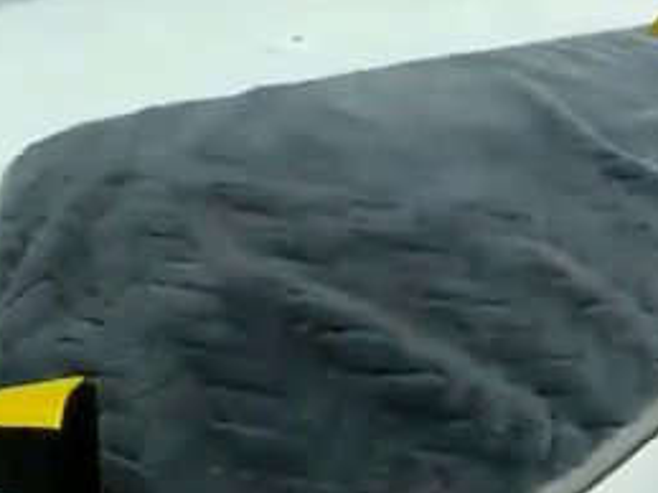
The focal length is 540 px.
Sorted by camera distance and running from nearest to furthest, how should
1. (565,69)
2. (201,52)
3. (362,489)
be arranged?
(362,489) < (565,69) < (201,52)

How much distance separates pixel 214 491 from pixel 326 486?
0.032 m

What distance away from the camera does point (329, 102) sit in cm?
36.0

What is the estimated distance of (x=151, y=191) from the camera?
0.906ft

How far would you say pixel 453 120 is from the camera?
329 millimetres

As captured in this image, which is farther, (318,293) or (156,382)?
(318,293)

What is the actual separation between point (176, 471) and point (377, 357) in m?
0.078

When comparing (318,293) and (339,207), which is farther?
(339,207)

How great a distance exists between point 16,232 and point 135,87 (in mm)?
209

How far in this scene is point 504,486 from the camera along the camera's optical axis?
0.466ft

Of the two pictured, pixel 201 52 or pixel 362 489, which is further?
pixel 201 52

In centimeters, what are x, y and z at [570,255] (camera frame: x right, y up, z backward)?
(10.4, -0.6, -21.8)

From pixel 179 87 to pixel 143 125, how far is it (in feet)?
0.263

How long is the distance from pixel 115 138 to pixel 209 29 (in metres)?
0.272

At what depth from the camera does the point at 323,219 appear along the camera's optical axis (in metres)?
0.250

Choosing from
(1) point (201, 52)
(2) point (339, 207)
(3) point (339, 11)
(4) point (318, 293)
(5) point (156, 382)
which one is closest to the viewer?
(5) point (156, 382)

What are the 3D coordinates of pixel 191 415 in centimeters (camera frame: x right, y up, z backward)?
(-4.5, -5.6, -16.7)

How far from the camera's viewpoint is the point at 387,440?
15.8 cm

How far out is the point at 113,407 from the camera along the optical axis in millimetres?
165

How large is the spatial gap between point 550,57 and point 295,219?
1.027ft

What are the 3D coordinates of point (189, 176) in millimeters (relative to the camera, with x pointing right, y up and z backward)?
(-77, 36, -287)

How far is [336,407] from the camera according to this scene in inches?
6.67

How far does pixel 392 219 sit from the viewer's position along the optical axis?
249 millimetres
